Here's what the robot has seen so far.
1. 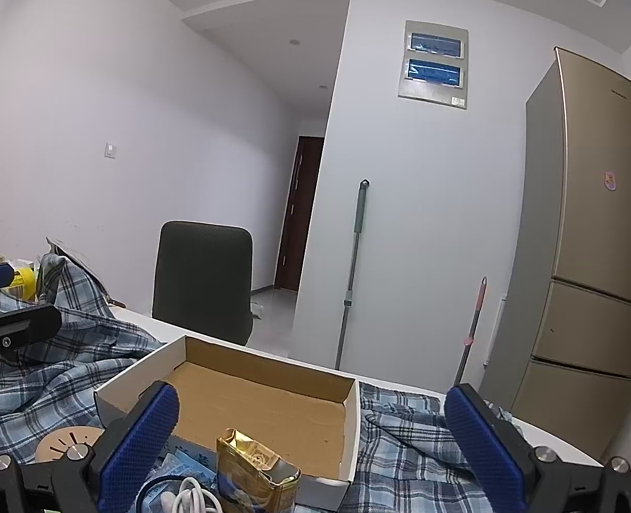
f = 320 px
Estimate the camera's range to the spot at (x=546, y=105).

about 2.8 ft

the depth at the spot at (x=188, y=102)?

about 7.0 ft

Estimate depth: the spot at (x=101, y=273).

about 5.6 ft

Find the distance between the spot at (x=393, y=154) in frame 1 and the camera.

about 4.5 ft

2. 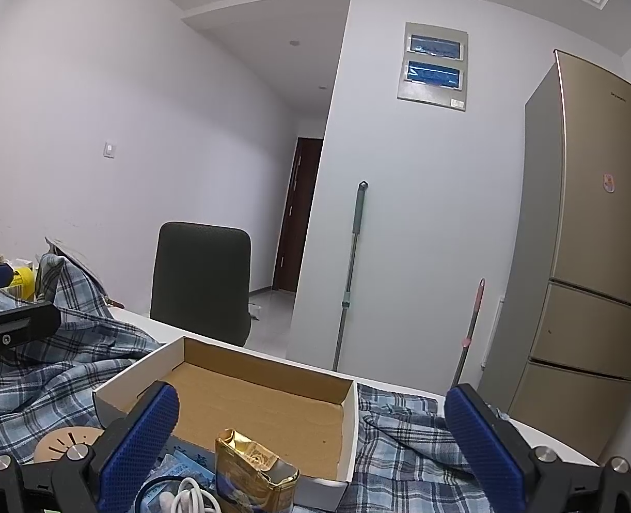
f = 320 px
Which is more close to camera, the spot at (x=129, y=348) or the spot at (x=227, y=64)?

the spot at (x=129, y=348)

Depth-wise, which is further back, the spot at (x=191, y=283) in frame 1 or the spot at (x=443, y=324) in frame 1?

the spot at (x=443, y=324) in frame 1

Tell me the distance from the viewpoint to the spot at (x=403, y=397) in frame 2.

about 1.4 ft

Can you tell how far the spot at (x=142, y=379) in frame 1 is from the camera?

about 1.0 ft

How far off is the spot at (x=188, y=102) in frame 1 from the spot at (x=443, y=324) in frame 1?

about 7.6 ft

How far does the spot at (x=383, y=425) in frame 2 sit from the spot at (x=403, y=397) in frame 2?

about 0.4 ft

